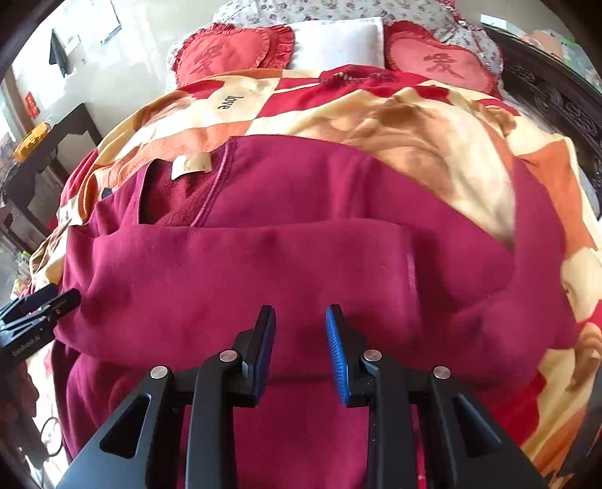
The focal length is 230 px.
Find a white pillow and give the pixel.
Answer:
(339, 41)

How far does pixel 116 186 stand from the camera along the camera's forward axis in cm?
22.3

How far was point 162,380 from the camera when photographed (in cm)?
6.0

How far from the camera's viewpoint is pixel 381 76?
0.884ft

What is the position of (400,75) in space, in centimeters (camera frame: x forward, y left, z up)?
(29.4, -17.6, 31.6)

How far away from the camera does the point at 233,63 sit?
1.518ft

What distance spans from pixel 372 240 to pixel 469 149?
160 millimetres

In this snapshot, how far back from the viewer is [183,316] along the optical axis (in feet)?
0.445

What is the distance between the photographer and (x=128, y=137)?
27.8 cm

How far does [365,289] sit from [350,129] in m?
0.130

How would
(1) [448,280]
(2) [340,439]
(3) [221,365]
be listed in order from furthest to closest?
(1) [448,280]
(2) [340,439]
(3) [221,365]

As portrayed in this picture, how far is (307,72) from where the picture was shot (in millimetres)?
383

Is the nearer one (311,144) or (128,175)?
(311,144)

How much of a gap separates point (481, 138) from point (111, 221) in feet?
1.412

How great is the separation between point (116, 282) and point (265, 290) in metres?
0.133

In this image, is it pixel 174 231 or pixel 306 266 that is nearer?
pixel 306 266

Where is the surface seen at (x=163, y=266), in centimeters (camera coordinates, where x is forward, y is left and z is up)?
(14.9, 10.2, -1.0)

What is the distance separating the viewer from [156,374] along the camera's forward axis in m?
0.062
